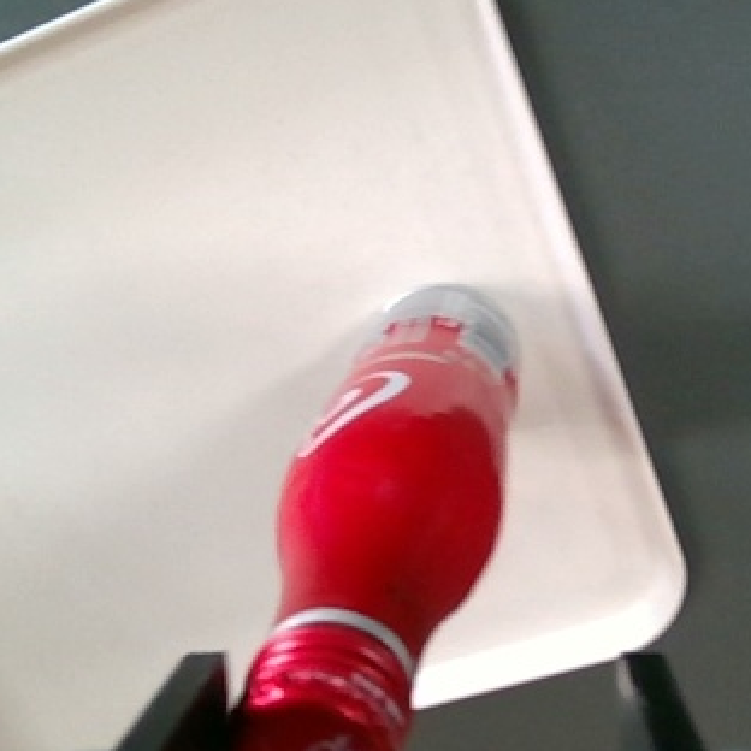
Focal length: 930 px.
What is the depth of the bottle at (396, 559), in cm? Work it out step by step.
Physical size ≈ 4.1 cm
Endpoints: (276, 530), (477, 580)
Size in pixels = √((477 − 276)² + (580 − 530)²) = 207 px
Distance from the camera = focal length × physical size ÷ size in pixels = 930 × 4.1 ÷ 207 = 18.4 cm
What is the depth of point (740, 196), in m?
0.293
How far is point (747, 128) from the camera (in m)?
0.287
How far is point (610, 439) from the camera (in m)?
0.322
